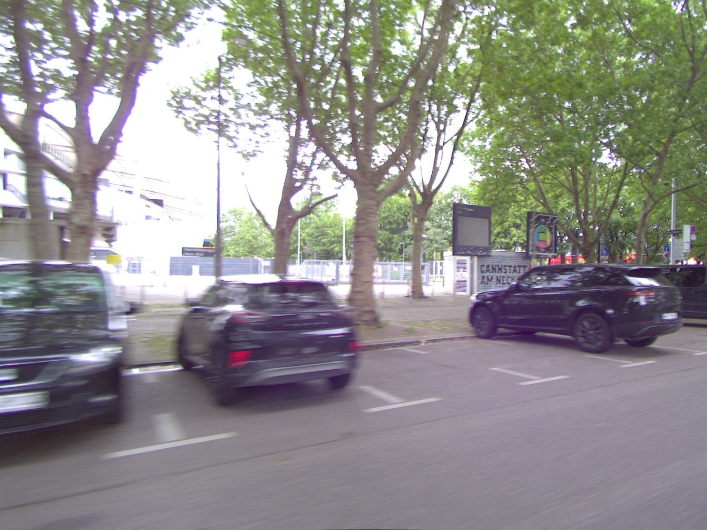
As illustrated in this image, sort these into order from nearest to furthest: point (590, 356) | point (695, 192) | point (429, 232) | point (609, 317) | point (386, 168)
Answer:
1. point (590, 356)
2. point (609, 317)
3. point (386, 168)
4. point (695, 192)
5. point (429, 232)

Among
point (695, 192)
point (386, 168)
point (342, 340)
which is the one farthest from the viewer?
point (695, 192)

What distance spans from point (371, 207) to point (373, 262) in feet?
4.75

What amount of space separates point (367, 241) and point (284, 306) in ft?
22.4

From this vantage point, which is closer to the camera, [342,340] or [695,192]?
[342,340]

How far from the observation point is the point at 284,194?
1786cm

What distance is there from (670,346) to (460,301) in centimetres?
1092

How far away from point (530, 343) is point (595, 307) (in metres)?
1.51

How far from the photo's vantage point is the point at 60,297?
6.62 m

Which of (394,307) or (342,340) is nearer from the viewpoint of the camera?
(342,340)

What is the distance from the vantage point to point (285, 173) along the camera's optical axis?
706 inches

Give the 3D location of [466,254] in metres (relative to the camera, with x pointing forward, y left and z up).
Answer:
(26.16, -6.88, 0.63)

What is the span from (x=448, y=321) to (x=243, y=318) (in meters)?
9.04

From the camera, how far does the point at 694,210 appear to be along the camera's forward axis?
45.1 metres

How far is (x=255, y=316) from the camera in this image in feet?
16.2

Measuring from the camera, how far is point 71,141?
1457cm

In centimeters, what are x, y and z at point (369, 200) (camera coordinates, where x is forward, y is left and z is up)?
(1171, -45, 167)

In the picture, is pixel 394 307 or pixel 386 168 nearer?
pixel 386 168

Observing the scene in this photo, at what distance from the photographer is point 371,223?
11.6 metres

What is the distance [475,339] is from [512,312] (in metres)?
1.07

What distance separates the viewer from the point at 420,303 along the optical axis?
18.4 m

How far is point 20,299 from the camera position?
5.70m

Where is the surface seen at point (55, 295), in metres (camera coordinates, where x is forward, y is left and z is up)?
(6.53, 4.31, -0.43)
